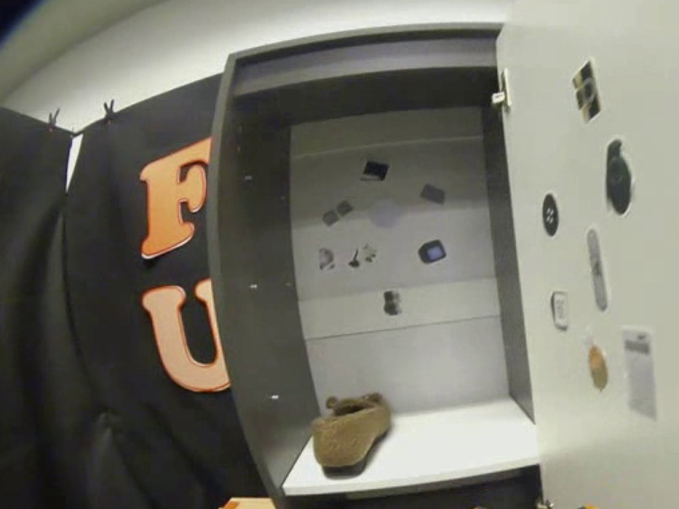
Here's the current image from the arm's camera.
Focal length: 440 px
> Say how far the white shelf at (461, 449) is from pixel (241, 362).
28.7 cm
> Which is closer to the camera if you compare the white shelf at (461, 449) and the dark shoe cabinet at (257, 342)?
Looks like the white shelf.
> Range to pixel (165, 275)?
97.7 cm or so.
